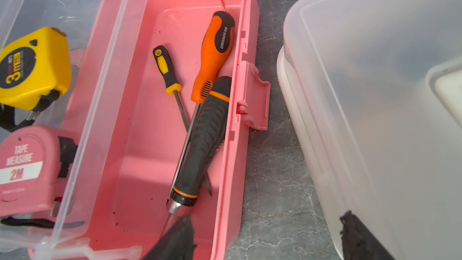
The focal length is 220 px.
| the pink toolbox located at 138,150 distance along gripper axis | 14 centimeters |
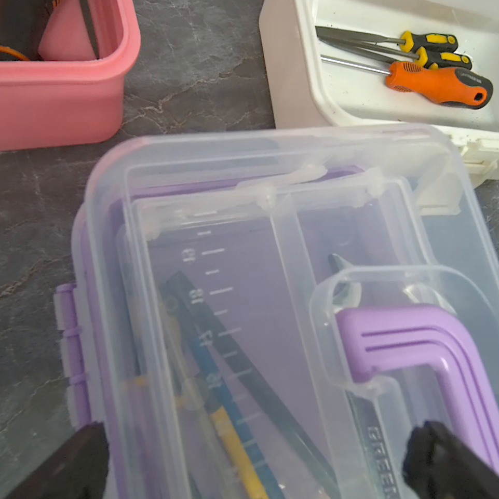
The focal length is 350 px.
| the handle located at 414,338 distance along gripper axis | 2 centimeters |
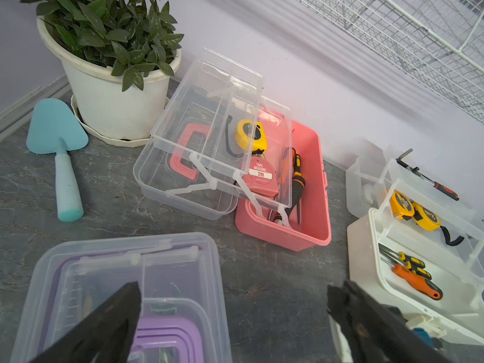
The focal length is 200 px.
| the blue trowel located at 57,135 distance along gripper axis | 25 centimeters |
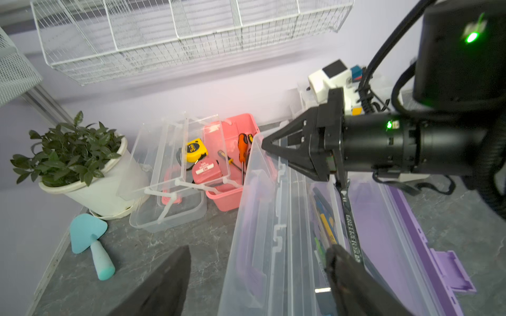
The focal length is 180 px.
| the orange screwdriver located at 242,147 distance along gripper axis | 42 centimeters |
